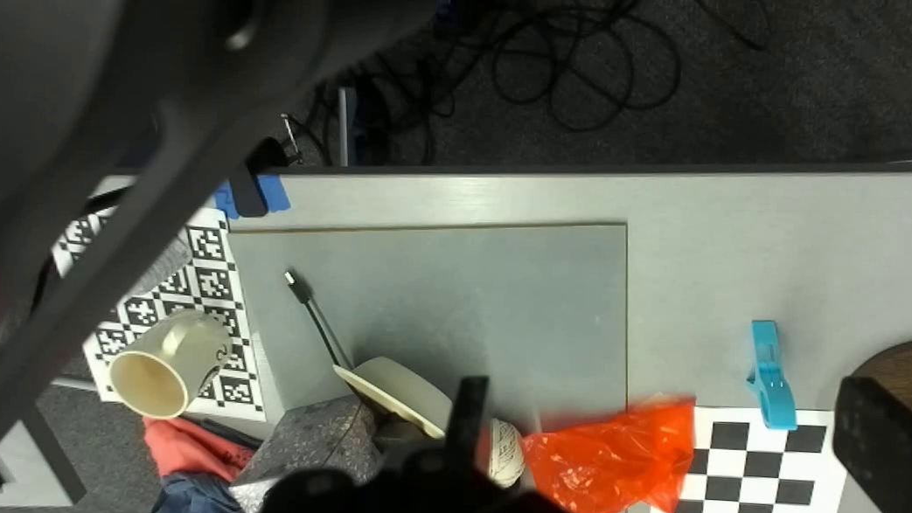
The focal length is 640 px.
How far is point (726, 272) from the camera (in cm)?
62.6
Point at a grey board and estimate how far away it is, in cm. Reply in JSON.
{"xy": [476, 300], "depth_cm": 68.5}
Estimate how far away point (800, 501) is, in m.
0.75
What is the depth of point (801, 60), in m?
1.23
